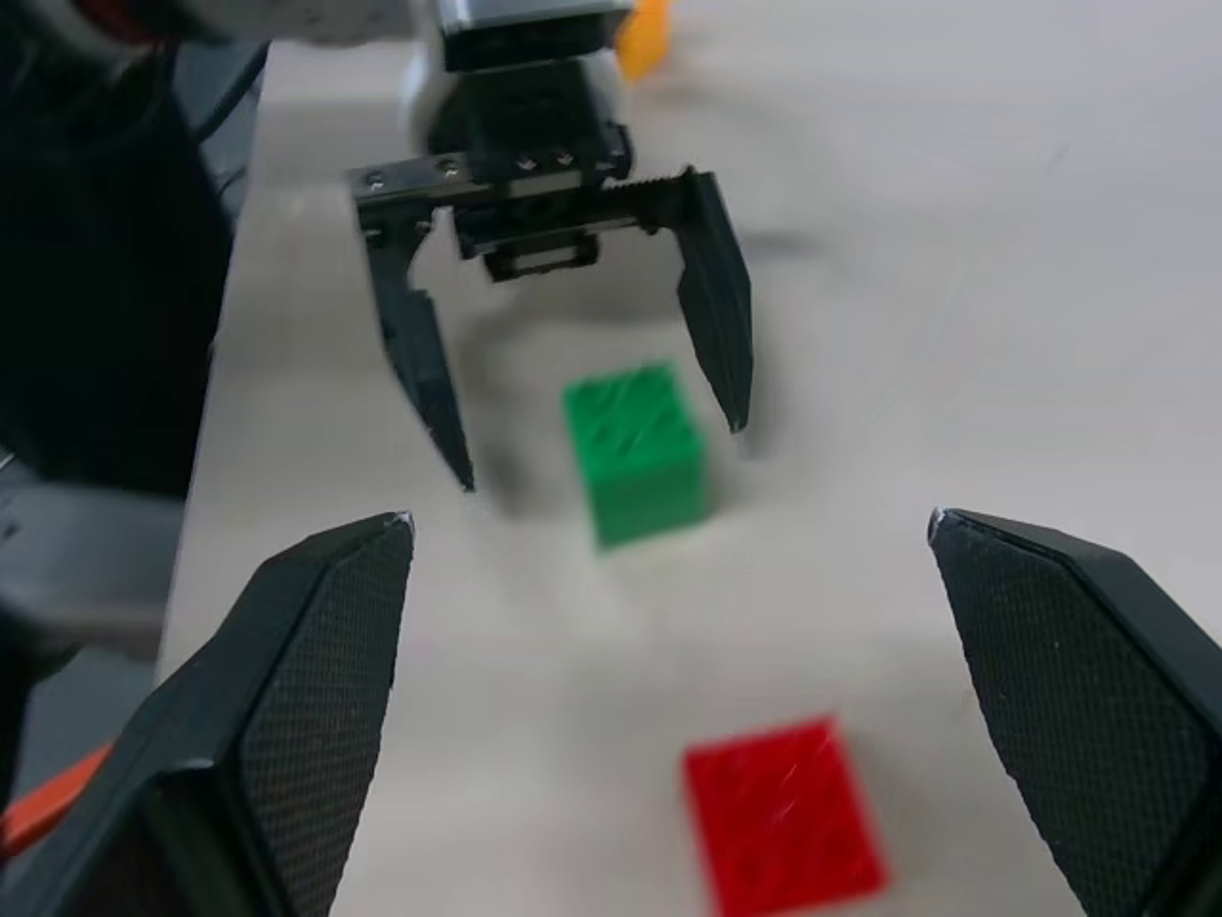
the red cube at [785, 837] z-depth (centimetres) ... 14
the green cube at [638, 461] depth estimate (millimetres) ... 185
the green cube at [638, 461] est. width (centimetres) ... 3
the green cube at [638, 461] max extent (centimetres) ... 4
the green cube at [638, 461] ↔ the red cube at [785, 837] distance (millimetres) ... 87
